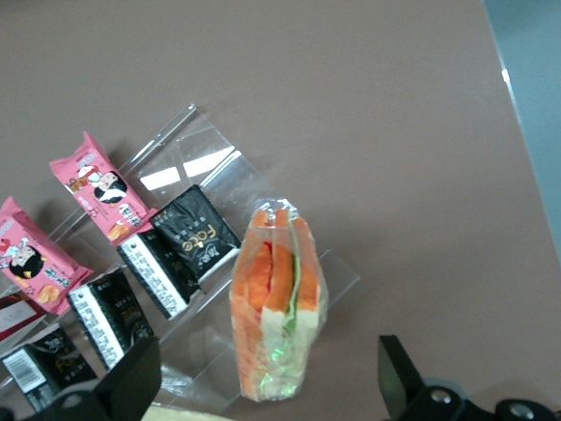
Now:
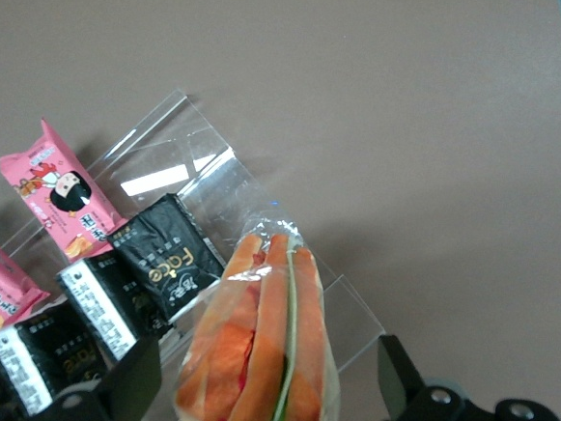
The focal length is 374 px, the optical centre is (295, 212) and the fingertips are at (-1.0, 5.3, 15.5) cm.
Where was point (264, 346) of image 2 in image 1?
[279, 271]
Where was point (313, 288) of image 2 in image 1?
[308, 239]
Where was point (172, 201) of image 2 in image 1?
[198, 190]
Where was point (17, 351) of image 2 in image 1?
[90, 304]
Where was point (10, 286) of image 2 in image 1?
[63, 264]
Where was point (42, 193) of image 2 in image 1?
[87, 189]
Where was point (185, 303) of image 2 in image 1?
[210, 267]
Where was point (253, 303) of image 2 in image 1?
[268, 250]
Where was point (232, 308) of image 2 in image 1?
[255, 252]
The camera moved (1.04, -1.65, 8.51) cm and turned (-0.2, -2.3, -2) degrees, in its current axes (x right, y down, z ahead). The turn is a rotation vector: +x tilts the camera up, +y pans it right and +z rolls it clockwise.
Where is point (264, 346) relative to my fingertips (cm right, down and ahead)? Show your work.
Same point in image 1: (279, 271)
Lens distortion: small
Without the rotation = (279, 271) rotated by (0.2, 2.3, 2) degrees = (292, 269)
Parallax in y = 269 − 346 = -77 px
Pixels from centre = 269 − 212 = 57 px
Depth = (focal length × move down − pixels from centre × move ahead) / parallax = (374 × (-1.65) − 57 × 8.51) / (-77) = (-617.1 − 485.07) / (-77) = -1102.17 / (-77) = 14.3 cm
Right of the camera = (x − centre x) × depth / focal length = (264 − 295) × 14.3 / 374 = -1.2 cm
Down from the camera = (y − centre y) × depth / focal length = (346 − 212) × 14.3 / 374 = 5.1 cm
From the fingertips = (right, down, depth) − fingertips = (-1.2, 5.1, 14.3) − (-1.0, 5.3, 15.5) = (-0.2, -0.2, -1.2) cm
If I closed now, would that point be between the fingertips? yes
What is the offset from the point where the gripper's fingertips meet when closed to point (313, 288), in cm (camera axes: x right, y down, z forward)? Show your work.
Same point in image 1: (308, 239)
Lens distortion: small
Without the rotation = (308, 239) rotated by (0.2, 2.3, 2) degrees = (322, 238)
Parallax in y = 238 − 288 = -50 px
Pixels from centre = 238 − 212 = 26 px
Depth = (focal length × move down − pixels from centre × move ahead) / parallax = (374 × (-1.65) − 26 × 8.51) / (-50) = (-617.1 − 221.26) / (-50) = -838.36 / (-50) = 16.8 cm
Right of the camera = (x − centre x) × depth / focal length = (313 − 295) × 16.8 / 374 = 0.8 cm
Down from the camera = (y − centre y) × depth / focal length = (288 − 212) × 16.8 / 374 = 3.4 cm
From the fingertips = (right, down, depth) − fingertips = (0.8, 3.4, 16.8) − (-1.0, 5.3, 15.5) = (1.8, -1.9, 1.3) cm
If I closed now, would that point be between the fingertips? no
